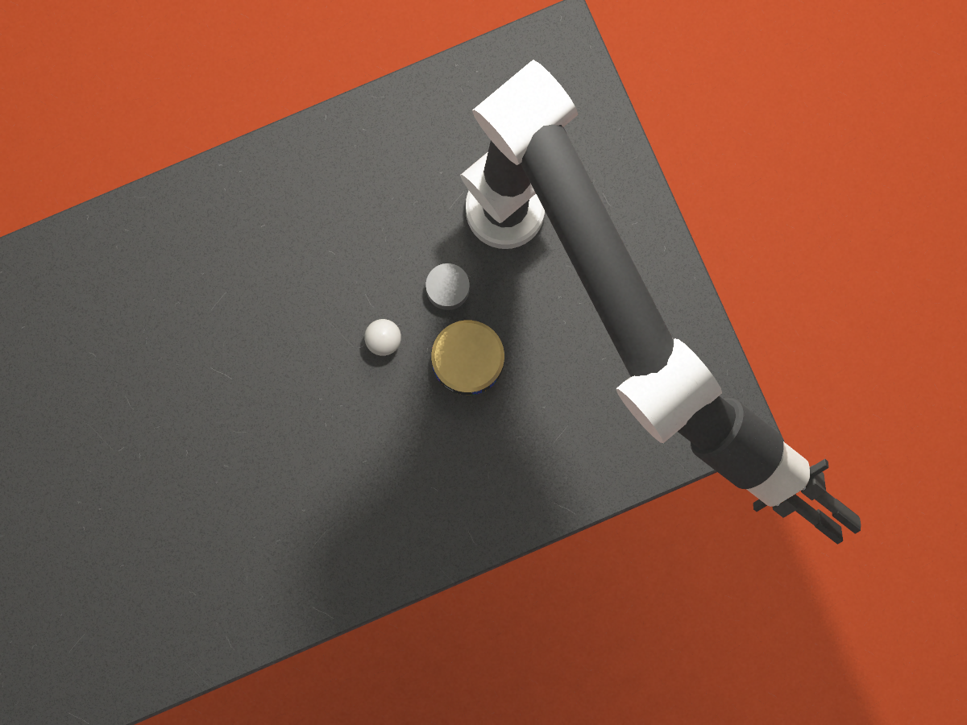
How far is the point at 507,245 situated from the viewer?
11.198 feet

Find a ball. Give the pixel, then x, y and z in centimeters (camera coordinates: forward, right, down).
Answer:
[383,337], at (338.0, -11.6, -2.9)

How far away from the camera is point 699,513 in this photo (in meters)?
4.219

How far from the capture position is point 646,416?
2.841m

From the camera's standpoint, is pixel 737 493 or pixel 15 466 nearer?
pixel 15 466

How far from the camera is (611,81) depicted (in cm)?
347.0

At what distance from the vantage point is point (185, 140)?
4.299 m

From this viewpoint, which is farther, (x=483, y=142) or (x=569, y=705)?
(x=569, y=705)

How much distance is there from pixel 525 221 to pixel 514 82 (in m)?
0.558

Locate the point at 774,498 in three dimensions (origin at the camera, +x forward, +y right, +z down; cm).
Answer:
(295.9, 29.5, 13.8)

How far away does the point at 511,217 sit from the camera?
10.988 feet

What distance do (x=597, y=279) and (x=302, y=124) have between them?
2.348 ft

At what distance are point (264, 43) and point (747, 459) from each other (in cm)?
163.7

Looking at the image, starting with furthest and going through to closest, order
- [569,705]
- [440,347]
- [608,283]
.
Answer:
[569,705]
[440,347]
[608,283]

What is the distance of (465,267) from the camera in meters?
3.436

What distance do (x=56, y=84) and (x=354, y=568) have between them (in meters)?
1.231

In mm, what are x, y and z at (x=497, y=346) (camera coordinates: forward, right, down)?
(3387, 16, -18)

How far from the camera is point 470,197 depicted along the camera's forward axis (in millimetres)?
3413
